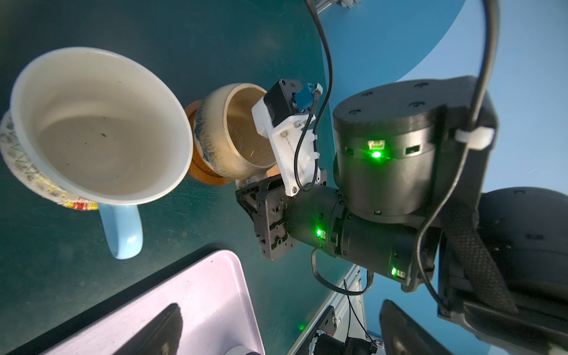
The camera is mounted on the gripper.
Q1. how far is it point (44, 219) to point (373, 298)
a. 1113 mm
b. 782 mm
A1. b.

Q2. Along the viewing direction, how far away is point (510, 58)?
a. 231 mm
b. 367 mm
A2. b.

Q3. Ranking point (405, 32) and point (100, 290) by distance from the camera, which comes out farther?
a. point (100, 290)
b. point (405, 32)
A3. b.

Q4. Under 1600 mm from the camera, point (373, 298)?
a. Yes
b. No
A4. a.

